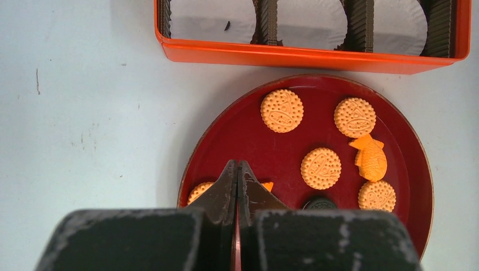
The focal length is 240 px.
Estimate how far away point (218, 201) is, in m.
0.09
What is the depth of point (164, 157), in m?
0.26
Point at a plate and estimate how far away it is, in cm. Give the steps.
Location: (238, 138)
Opposite edges: (306, 201), (332, 76)
Apparent size = sqrt((332 - 306)^2 + (201 - 76)^2) = 128 px
Actual size ≈ 14.6 cm
Depth = focal length * actual size / apparent size = 240 * 14.6 / 128 = 27.4 cm
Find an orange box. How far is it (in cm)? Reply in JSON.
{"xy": [183, 50], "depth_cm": 22.1}
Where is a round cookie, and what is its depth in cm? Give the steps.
Location: (282, 104)
Opposite edges: (273, 92), (291, 130)
Apparent size = sqrt((291 - 273)^2 + (130 - 92)^2) = 42 px
Actual size ≈ 4.7 cm
Depth = focal length * actual size / apparent size = 240 * 4.7 / 42 = 26.9 cm
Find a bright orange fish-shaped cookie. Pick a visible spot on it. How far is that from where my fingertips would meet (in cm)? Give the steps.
Where the fingertips would meet: at (238, 165), depth ≈ 14.9 cm
Bright orange fish-shaped cookie: at (371, 162), depth ≈ 28.1 cm
Ahead = object depth - fingertip depth = 28.1 - 14.9 = 13.2 cm
Right of the fingertips ≈ 15.4 cm
Down from the fingertips ≈ 1.2 cm
Distance = sqrt(ahead^2 + right^2 + down^2) = sqrt(13.2^2 + 15.4^2 + 1.2^2) = 20.3 cm
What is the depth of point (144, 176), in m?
0.26
